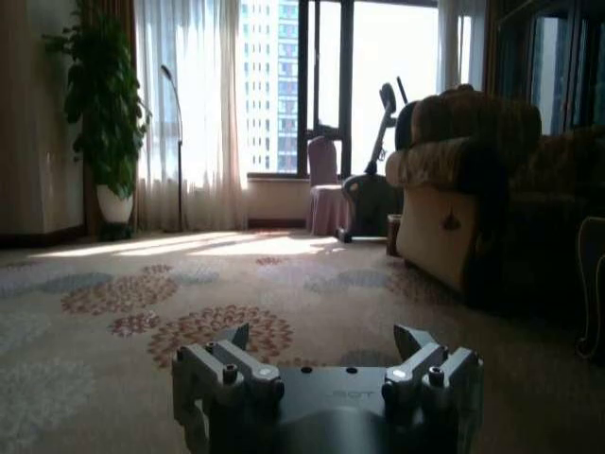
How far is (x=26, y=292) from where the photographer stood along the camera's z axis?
5.505ft

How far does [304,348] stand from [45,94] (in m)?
3.092

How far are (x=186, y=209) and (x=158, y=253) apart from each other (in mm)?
1268

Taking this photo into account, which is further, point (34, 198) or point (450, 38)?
point (450, 38)

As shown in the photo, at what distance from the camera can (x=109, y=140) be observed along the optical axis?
2.869 m

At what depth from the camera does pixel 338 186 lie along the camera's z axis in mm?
3594

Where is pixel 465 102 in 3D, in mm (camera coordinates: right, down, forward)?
(1161, -688, 2233)

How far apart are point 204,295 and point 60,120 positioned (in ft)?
7.928

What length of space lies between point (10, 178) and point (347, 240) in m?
3.039

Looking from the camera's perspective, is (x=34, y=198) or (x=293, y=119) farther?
(x=293, y=119)

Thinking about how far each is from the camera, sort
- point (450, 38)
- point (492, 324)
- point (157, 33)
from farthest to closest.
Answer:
point (450, 38), point (157, 33), point (492, 324)

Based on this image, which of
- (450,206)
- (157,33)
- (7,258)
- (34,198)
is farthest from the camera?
(157,33)

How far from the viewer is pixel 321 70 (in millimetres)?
4049

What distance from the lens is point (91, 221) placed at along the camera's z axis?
3.293 m

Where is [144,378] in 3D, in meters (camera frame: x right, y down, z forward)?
(-0.533, 0.370, 1.000)

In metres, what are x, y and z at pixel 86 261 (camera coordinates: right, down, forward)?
(-1.660, 0.188, 2.299)

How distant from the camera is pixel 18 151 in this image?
2629 mm

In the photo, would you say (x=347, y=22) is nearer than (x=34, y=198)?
No

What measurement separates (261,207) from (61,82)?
7.266 feet

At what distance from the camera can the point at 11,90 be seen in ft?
8.482

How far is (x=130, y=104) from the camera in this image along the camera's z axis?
10.061ft

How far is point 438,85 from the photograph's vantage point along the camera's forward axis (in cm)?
411.1

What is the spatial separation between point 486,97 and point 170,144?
3.294 m
